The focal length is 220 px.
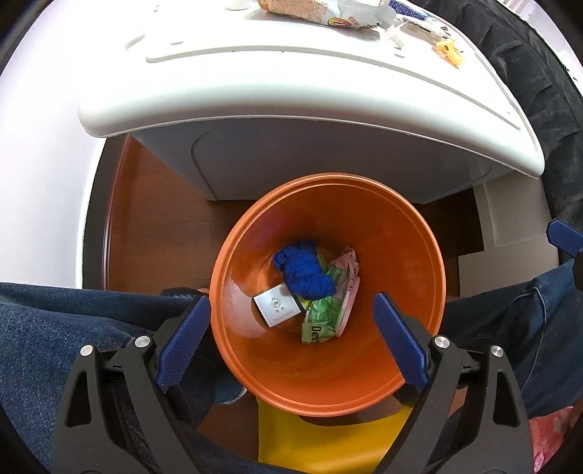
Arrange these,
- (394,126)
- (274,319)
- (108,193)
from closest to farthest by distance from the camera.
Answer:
(394,126) → (274,319) → (108,193)

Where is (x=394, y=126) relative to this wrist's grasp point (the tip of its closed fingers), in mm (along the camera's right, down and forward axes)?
(74, -116, 7)

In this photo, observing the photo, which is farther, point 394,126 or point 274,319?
point 274,319

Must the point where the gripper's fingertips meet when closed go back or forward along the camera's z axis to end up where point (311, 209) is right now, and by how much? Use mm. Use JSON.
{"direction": "forward", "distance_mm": 109}

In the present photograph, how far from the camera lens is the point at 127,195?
17.73 inches

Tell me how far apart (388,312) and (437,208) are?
1.767 ft

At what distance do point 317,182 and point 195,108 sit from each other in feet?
0.384

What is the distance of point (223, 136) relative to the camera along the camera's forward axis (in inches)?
7.65

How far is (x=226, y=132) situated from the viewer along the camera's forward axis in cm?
18.7

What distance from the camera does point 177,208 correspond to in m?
0.456

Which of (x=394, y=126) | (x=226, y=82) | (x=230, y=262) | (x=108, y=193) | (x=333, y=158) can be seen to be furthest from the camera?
(x=108, y=193)

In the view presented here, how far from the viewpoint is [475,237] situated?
48.9 cm

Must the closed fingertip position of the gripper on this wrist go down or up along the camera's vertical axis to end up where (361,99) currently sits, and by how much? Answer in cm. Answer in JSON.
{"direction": "up", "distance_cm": 12.0}

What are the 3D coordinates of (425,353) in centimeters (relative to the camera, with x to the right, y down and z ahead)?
(4.7, 4.2, 6.2)

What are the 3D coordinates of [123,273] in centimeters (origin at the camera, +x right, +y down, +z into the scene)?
(-40.5, 8.8, 41.6)

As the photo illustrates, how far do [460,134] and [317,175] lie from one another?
134mm

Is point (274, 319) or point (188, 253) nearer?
point (274, 319)

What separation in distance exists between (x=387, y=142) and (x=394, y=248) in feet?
0.439

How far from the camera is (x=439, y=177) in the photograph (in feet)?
1.002

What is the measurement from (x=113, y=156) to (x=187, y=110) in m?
0.521

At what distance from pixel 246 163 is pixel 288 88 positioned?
168mm

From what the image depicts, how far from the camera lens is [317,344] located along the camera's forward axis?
1.042 ft

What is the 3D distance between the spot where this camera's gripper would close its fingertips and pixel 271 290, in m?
0.228

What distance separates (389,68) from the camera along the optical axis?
0.119 metres

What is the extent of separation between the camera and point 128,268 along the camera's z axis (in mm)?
420

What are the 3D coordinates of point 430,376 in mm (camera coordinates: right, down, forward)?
(46, 46, 53)
